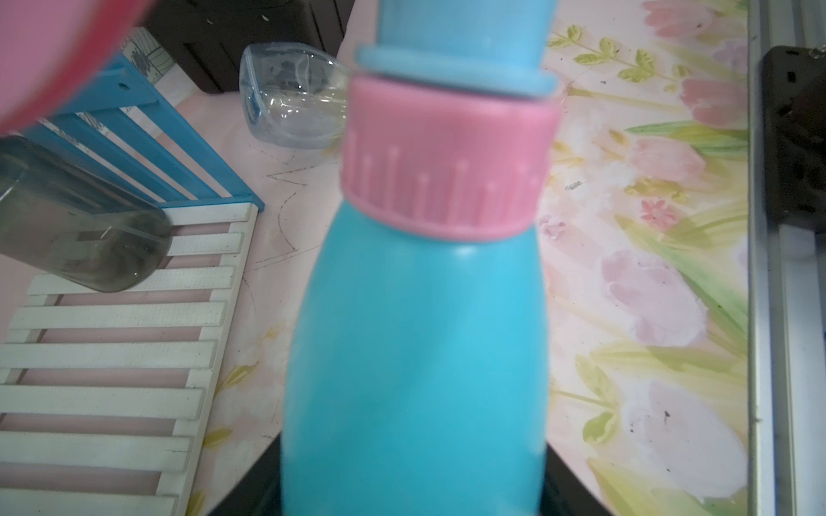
How deep is the bottle at (78, 228) relative to the fingertips, in the gripper's pointing direction (centimeters)? Digits only.
13.5

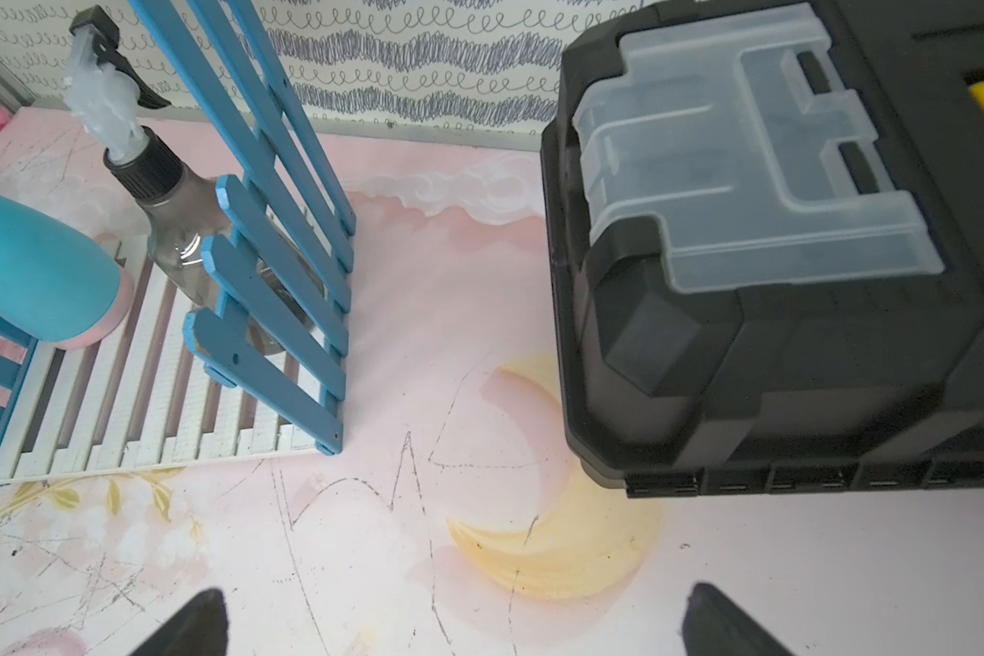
How deep is the bottle at (21, 261) relative to the fingertips, in the gripper's pointing direction (centimeters)? Digits only.
26.8

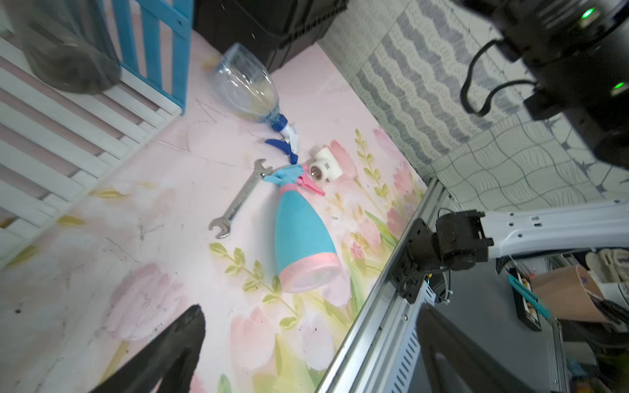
How deep is the wrench at (221, 221) relative to the fingertips, in the gripper's pointing direction (centimeters)? Digits only.
20.1

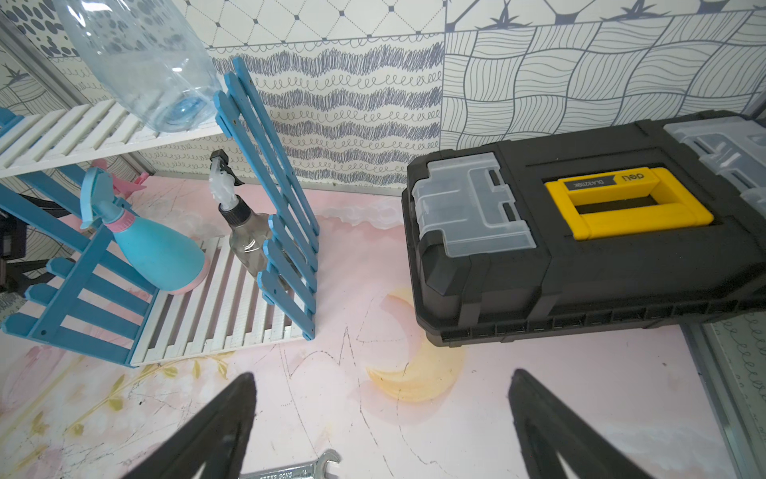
How deep is the bottle at (137, 42) relative to the fingertips, in the gripper's pointing direction (centimeters)? Digits only.
18.3

